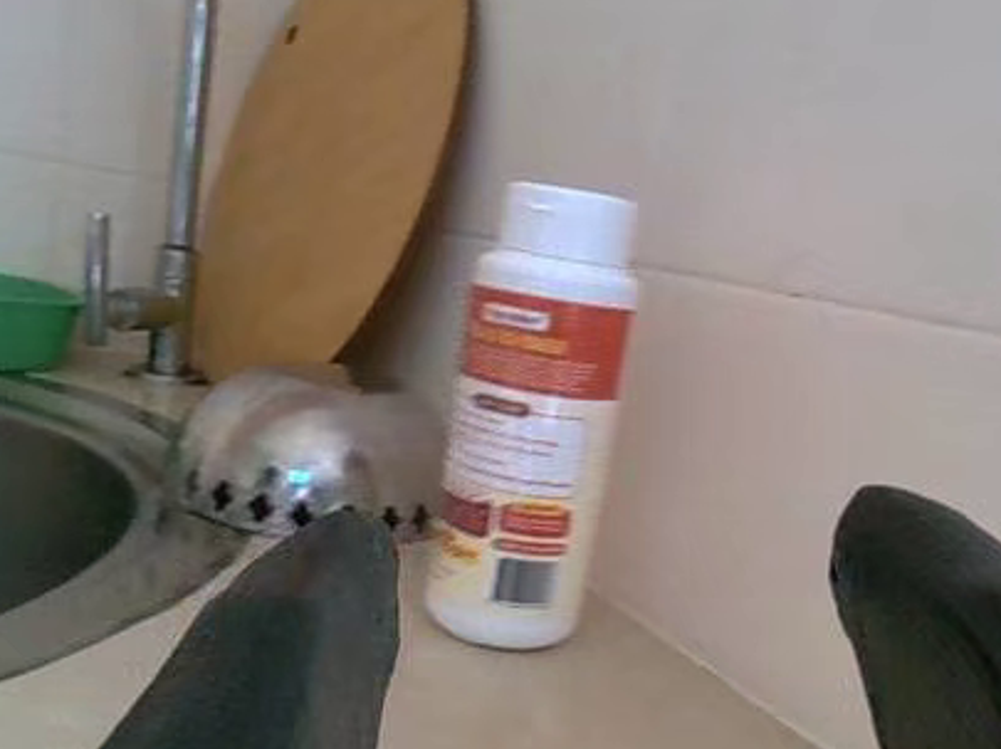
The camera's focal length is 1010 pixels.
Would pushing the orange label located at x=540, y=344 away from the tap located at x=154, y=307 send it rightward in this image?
yes
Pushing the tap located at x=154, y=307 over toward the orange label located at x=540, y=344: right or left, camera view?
right
